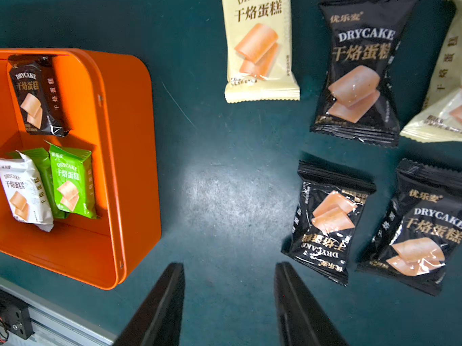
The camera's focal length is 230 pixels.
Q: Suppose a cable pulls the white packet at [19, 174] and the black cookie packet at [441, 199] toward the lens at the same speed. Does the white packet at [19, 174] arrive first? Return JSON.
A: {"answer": "no"}
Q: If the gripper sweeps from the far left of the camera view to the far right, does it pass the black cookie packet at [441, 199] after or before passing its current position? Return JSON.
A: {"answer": "after"}
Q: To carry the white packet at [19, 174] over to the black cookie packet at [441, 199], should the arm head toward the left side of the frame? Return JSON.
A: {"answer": "no"}
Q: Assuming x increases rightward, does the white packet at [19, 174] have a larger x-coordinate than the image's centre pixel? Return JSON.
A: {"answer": "no"}
